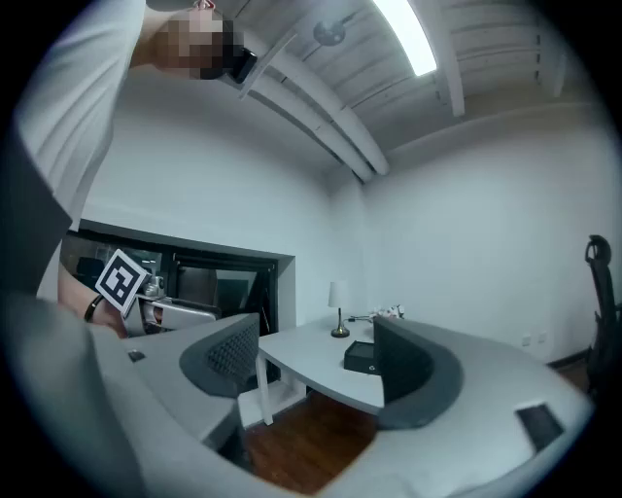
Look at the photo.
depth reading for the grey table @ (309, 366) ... 1.8 ft
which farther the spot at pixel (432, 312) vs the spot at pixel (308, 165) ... the spot at pixel (308, 165)
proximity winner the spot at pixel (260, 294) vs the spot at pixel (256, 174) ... the spot at pixel (256, 174)
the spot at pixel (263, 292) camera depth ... 4.6 ft
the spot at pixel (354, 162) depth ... 4.7 ft
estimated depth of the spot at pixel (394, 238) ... 4.7 ft
